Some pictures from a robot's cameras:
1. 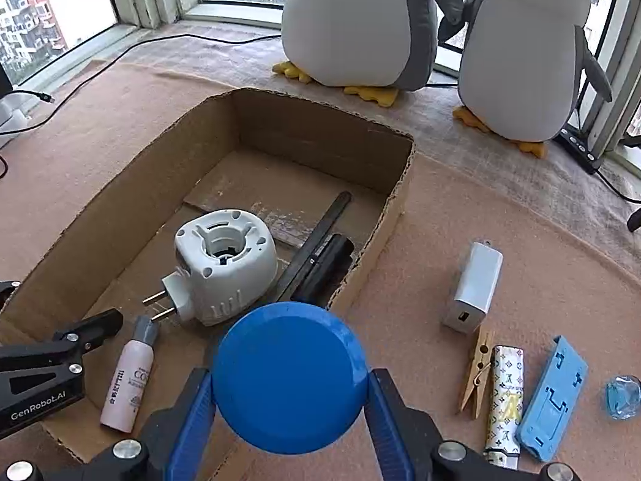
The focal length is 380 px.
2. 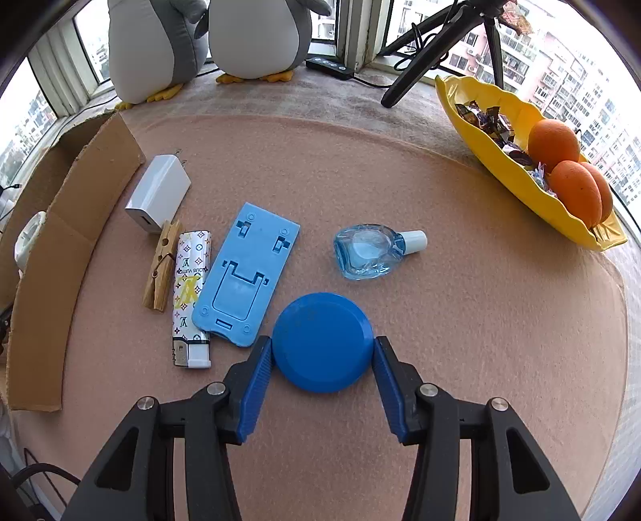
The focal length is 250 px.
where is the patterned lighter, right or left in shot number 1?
right
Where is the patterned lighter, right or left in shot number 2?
left
